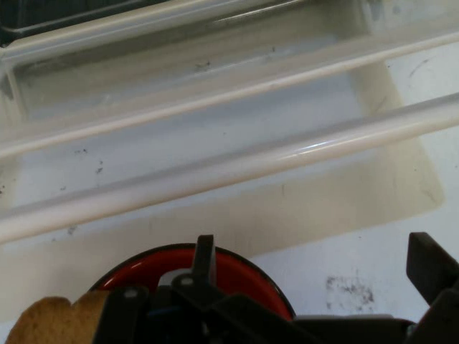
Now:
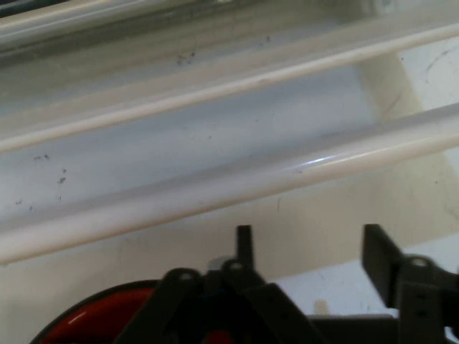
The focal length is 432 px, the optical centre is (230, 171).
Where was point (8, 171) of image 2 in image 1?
[51, 163]
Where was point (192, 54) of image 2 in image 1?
[208, 63]
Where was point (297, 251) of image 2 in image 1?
[298, 226]
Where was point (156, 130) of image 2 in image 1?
[178, 127]
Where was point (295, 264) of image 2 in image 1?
[297, 237]
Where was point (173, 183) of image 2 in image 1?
[203, 163]
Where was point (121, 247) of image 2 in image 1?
[151, 225]
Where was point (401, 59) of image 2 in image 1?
[387, 66]
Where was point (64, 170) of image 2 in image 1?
[101, 162]
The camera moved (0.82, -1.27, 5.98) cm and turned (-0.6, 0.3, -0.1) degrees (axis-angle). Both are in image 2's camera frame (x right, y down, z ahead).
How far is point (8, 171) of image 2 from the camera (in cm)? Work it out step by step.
Same point in image 1: (51, 163)
Lens distortion: small
Corrected for the turn = (51, 163) rotated by (0.6, -0.3, 0.1) degrees = (48, 158)
Disparity in x = 48 - 8 = 40 px
Pixels from centre = 48 - 230 = -182 px
Depth = (focal length · move right - pixels from centre · move ahead) / disparity = (432 · 0.82 - (-182) · 5.98) / 40 = (354.24 - (-1088.36)) / 40 = 1442.6 / 40 = 36.1 cm
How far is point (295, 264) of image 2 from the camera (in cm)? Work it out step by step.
Same point in image 1: (297, 237)
Lens distortion: small
Corrected for the turn = (297, 237) rotated by (0.6, -0.3, 0.1) degrees = (294, 232)
Disparity in y = 232 - 264 = -32 px
Pixels from centre = 232 - 171 = 61 px
Depth = (focal length · move down - pixels from centre · move ahead) / disparity = (432 · (-1.27) - 61 · 5.98) / (-32) = (-548.64 - 364.78) / (-32) = -913.42 / (-32) = 28.5 cm
